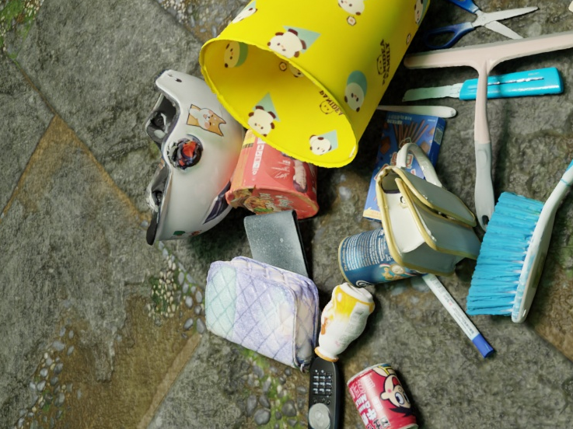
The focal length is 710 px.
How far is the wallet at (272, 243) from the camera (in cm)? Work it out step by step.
Edge pixels: (290, 210), (306, 277)
True span ~ 10.5 cm
Span in pixels = sqrt((306 - 290)**2 + (277 - 210)**2) = 69 px
Depth = focal length * true span / span in pixels = 710 * 10.5 / 69 = 108.0 cm
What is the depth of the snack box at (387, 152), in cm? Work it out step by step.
Edge pixels: (402, 113), (377, 221)
True span ~ 15.6 cm
Span in pixels = sqrt((402 - 377)**2 + (221 - 113)**2) = 111 px
Depth = focal length * true span / span in pixels = 710 * 15.6 / 111 = 99.8 cm
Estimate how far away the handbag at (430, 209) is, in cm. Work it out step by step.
Edge pixels: (378, 172), (455, 268)
True span ~ 15.3 cm
Span in pixels = sqrt((455 - 378)**2 + (268 - 172)**2) = 123 px
Depth = focal length * true span / span in pixels = 710 * 15.3 / 123 = 88.3 cm
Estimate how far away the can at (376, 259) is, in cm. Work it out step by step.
Edge pixels: (338, 247), (421, 274)
True span ~ 11.8 cm
Span in pixels = sqrt((421 - 338)**2 + (274 - 247)**2) = 87 px
Depth = focal length * true span / span in pixels = 710 * 11.8 / 87 = 96.3 cm
